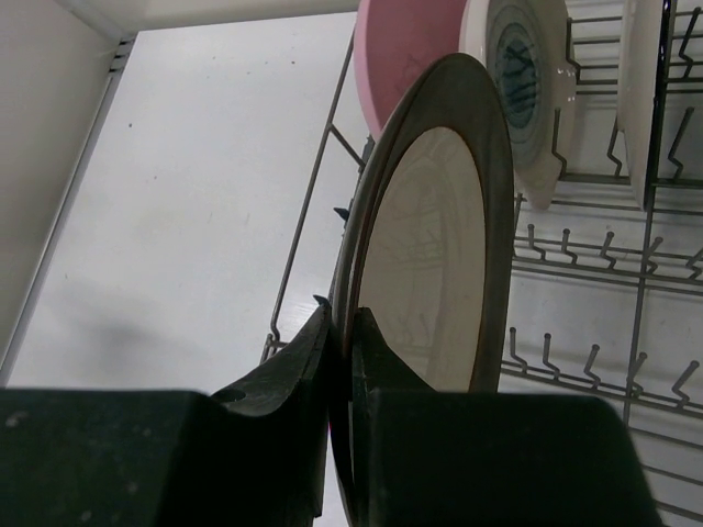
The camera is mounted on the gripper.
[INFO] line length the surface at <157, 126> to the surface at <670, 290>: 720 mm.
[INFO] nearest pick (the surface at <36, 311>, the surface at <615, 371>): The surface at <615, 371>.
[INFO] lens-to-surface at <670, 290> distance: 370 mm.
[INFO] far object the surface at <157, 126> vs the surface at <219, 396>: The surface at <157, 126>.
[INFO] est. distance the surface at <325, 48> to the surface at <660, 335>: 526 mm.
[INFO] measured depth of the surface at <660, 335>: 369 mm.
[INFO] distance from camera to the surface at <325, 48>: 597 mm.
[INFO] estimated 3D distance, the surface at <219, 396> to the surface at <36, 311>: 801 mm.
